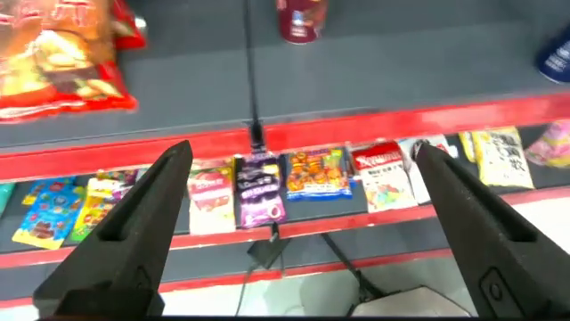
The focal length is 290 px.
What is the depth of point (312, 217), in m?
0.708
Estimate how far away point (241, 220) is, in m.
0.703
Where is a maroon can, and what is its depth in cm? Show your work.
Pixel: (301, 26)
Endpoints: (279, 21), (324, 21)
Size in pixels = 324 - 279 = 45 px
Physical size ≈ 6.3 cm
Depth = focal length * physical size / size in pixels = 290 * 6.3 / 45 = 40.6 cm
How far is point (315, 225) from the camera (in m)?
0.713
